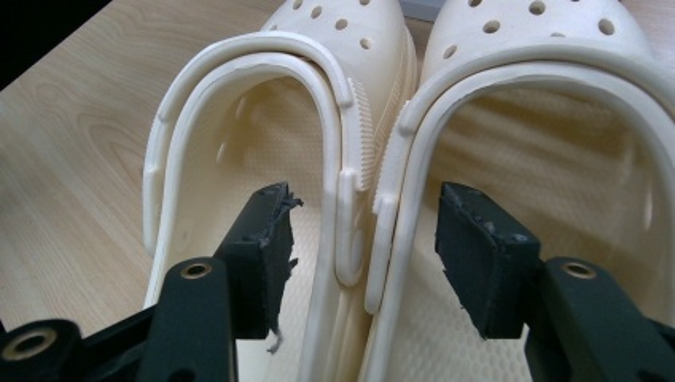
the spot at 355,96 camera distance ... 10.9 cm
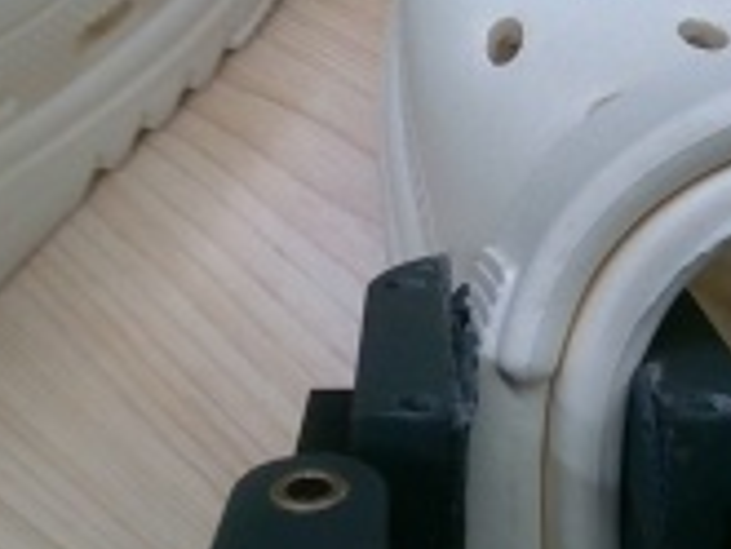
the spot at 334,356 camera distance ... 21.2 cm
